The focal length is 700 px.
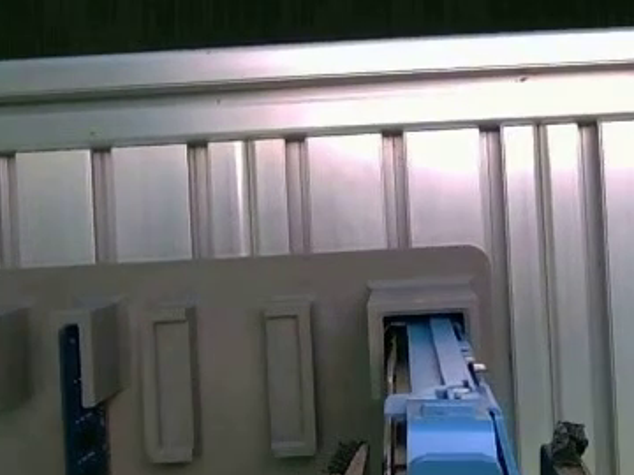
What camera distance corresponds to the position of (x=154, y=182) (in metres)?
0.29

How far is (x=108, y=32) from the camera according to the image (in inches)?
43.72

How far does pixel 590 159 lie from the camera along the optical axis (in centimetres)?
26.9

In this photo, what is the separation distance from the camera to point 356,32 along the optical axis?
1060 millimetres

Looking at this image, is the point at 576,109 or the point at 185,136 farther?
the point at 185,136

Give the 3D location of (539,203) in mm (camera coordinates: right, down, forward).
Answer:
(90, -14, 273)

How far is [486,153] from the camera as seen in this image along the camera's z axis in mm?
274

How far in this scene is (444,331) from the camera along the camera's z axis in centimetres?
22.4

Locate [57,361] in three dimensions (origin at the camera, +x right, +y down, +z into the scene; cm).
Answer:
(-10.0, 4.8, 29.2)

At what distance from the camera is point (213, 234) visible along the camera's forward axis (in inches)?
11.41

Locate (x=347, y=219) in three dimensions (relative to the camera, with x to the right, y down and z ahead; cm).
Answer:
(1.3, -0.8, 28.2)

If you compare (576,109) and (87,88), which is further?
(87,88)

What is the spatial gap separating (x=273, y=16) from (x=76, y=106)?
832 millimetres

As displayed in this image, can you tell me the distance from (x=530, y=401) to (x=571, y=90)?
12.7 centimetres

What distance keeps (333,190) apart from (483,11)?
2.809 ft

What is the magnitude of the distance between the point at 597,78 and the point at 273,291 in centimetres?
15.5

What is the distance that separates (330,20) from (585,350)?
881 mm

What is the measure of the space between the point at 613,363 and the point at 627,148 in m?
0.09

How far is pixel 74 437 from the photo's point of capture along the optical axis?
0.27 metres

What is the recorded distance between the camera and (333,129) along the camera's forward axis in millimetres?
281
